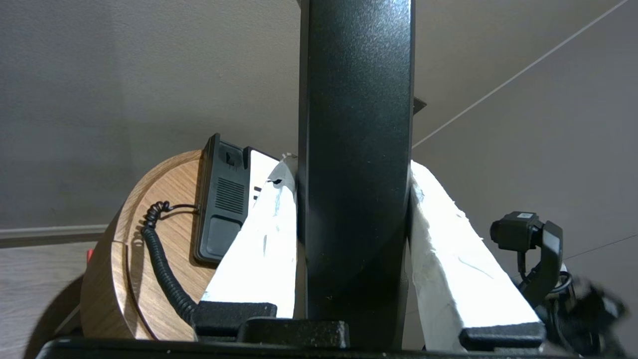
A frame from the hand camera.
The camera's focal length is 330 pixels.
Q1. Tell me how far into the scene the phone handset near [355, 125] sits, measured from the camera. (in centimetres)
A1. 10.9

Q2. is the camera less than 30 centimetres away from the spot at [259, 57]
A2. No

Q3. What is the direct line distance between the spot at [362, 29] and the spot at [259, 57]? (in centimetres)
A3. 47.0

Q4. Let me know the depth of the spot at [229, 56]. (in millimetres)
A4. 510

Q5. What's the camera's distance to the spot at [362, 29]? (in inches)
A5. 4.1

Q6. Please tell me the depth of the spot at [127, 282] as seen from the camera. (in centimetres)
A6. 38.3

